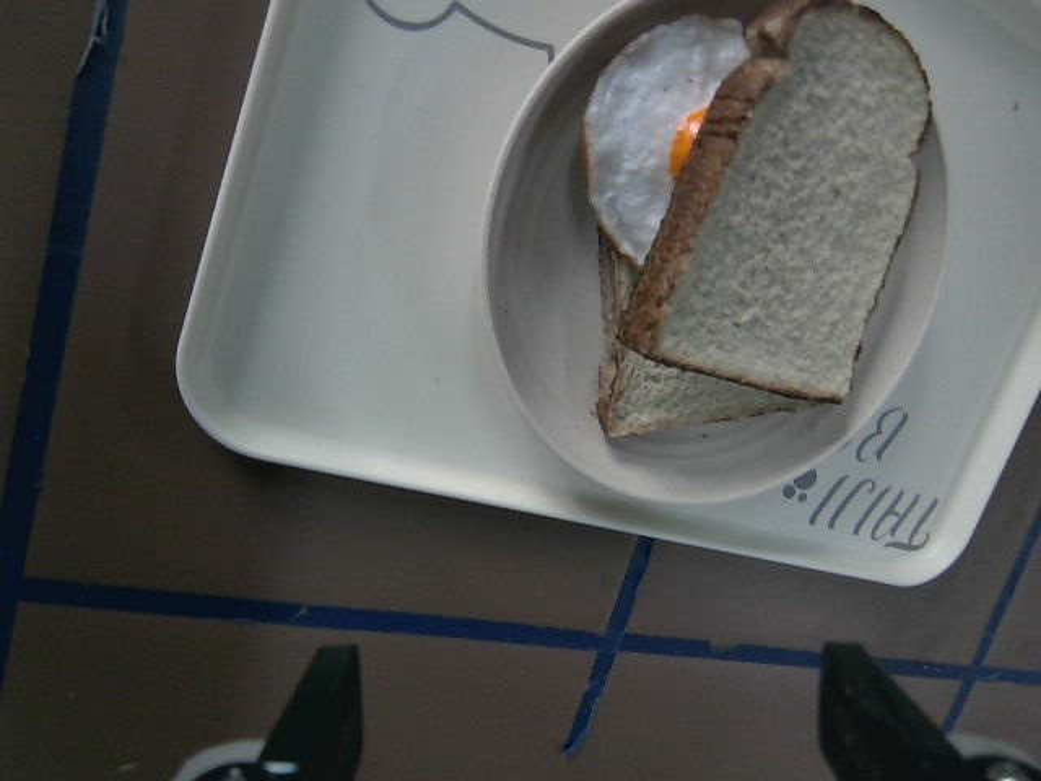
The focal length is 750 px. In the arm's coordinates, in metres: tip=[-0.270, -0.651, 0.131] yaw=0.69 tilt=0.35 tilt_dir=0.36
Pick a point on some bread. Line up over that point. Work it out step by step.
Bread: pixel (786, 218)
Going straight down, the gripper lands at: (440, 467)
Offset right in the image ≈ 0.115 m
Offset up in the image ≈ 0.091 m
Image right, in the arm's axes = (cos(yaw), sin(yaw)) = (cos(0.69), sin(0.69)) = (0.771, 0.637)
Image up, in the arm's axes = (-sin(yaw), cos(yaw)) = (-0.637, 0.771)
Move = offset right · image right + offset up · image up = 0.115 · (0.771, 0.637) + 0.091 · (-0.637, 0.771) = (0.031, 0.143) m
Goal = tip + move = (-0.270, -0.651) + (0.031, 0.143) = (-0.239, -0.508) m
Length of the move = √(0.031² + 0.143²) = 0.146 m
Lined up before moving (within 0.02 m)? 0.146 ≥ 0.02, so no
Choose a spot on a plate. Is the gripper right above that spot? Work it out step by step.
Plate: pixel (540, 223)
Going straight down, the gripper lands at: (440, 467)
Offset right in the image ≈ 0.040 m
Offset up in the image ≈ 0.091 m
Image right, in the arm's axes = (cos(yaw), sin(yaw)) = (cos(0.69), sin(0.69)) = (0.771, 0.637)
Image up, in the arm's axes = (-sin(yaw), cos(yaw)) = (-0.637, 0.771)
Move = offset right · image right + offset up · image up = 0.040 · (0.771, 0.637) + 0.091 · (-0.637, 0.771) = (-0.027, 0.096) m
Goal = tip + move = (-0.270, -0.651) + (-0.027, 0.096) = (-0.297, -0.555) m
Length of the move = √((-0.027)² + 0.096²) = 0.100 m
Lined up (within 0.02 m)? 0.100 ≥ 0.02, so no
